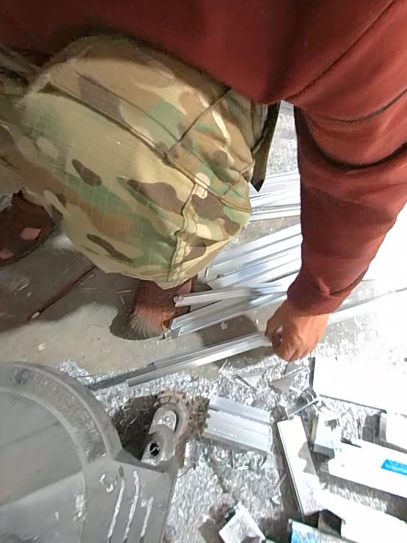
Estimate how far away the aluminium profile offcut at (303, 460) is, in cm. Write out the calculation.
Edge pixels: (288, 419), (314, 513)
Real size ≈ 16.8 cm
Size in pixels = sqrt((314 - 288)^2 + (513 - 419)^2) = 98 px
Focal length ≈ 290 px
Depth = focal length * real size / size in pixels = 290 * 16.8 / 98 = 49.7 cm
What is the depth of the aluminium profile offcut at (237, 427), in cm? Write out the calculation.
Edge pixels: (205, 416), (272, 436)
Real size ≈ 12.0 cm
Size in pixels = sqrt((272 - 205)^2 + (436 - 416)^2) = 70 px
Depth = focal length * real size / size in pixels = 290 * 12.0 / 70 = 49.7 cm
